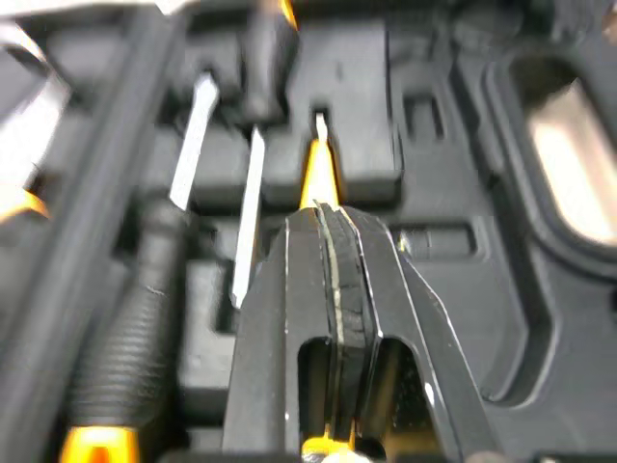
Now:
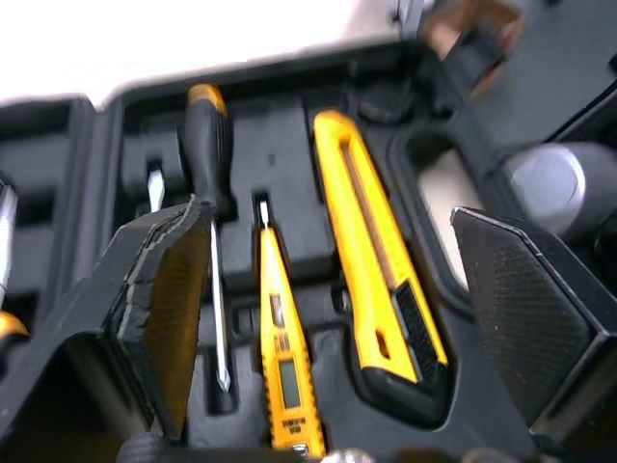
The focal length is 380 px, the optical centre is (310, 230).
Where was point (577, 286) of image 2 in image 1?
on the gripper
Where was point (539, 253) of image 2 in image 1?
on the gripper
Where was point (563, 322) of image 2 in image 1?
on the gripper
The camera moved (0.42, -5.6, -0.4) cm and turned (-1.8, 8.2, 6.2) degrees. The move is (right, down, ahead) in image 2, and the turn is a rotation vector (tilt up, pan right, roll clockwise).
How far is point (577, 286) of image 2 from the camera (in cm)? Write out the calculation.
Match in image 1: it moves with the camera, so can't triangulate
Depth ≈ 6.1 cm
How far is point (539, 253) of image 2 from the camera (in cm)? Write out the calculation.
Match in image 1: it moves with the camera, so can't triangulate
Depth ≈ 6.8 cm
